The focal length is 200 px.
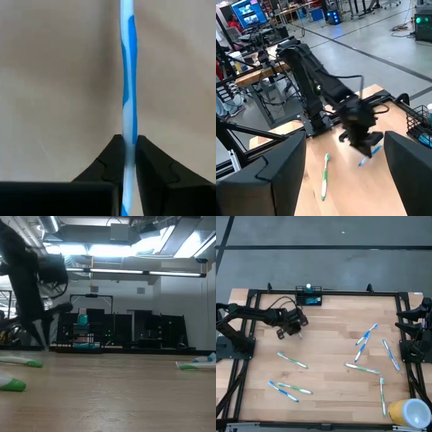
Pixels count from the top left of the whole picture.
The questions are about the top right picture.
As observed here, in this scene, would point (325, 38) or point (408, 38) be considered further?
point (325, 38)

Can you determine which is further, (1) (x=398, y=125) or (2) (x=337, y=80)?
(1) (x=398, y=125)

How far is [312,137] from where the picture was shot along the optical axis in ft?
2.886

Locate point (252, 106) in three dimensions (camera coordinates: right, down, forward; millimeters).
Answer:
(-1167, -16, 3226)

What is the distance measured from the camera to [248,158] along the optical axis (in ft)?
2.845

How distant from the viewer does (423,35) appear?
3505mm

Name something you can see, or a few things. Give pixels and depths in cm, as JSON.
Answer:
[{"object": "caddy", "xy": [431, 129], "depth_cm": 66.5}]

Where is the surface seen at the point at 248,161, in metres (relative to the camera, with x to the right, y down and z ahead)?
(-0.331, 0.232, 0.857)

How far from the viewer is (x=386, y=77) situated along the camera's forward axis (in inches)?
113.16

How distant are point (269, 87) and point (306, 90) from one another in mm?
2653

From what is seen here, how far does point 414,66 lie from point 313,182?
2775mm

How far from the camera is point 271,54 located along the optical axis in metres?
2.232

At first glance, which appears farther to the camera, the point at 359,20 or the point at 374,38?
the point at 359,20

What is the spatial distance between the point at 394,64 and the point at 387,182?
2.882 meters

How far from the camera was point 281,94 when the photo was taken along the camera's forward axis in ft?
9.513

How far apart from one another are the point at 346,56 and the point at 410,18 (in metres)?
2.246

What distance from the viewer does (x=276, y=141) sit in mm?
893

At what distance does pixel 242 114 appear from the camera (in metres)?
3.128
